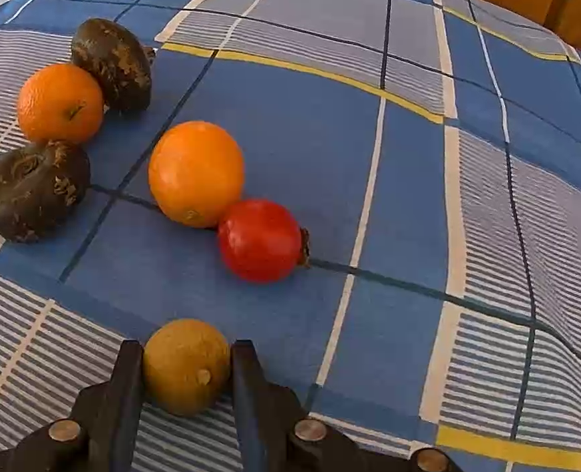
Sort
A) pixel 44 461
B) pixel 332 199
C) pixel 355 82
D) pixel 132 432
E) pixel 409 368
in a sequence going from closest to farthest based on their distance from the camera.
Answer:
pixel 44 461 < pixel 132 432 < pixel 409 368 < pixel 332 199 < pixel 355 82

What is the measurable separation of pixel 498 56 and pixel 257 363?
28.7 cm

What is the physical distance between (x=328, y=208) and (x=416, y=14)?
21.4 centimetres

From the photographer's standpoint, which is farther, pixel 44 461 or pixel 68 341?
pixel 68 341

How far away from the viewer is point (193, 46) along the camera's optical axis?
0.704 feet

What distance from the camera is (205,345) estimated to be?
107 mm

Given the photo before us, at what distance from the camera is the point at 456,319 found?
14.1 cm

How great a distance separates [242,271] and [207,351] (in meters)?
0.03

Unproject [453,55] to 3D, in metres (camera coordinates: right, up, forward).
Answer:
(0.118, 0.120, 0.246)

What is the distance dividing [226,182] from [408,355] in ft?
0.28

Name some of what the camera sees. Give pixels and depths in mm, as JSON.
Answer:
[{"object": "red fruit", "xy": [261, 240], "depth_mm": 127}, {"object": "blue checked cloth", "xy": [427, 192], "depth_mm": 173}, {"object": "small yellow-brown fruit", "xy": [185, 367], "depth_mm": 102}]

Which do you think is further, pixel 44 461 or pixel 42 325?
pixel 42 325

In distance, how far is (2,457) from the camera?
59 mm

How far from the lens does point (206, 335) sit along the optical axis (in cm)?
10.9

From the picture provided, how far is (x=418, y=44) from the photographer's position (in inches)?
9.70

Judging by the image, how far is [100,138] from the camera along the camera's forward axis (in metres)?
0.17

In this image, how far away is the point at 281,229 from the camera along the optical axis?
0.13m

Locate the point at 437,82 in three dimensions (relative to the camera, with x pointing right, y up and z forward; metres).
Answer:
(0.093, 0.090, 0.223)
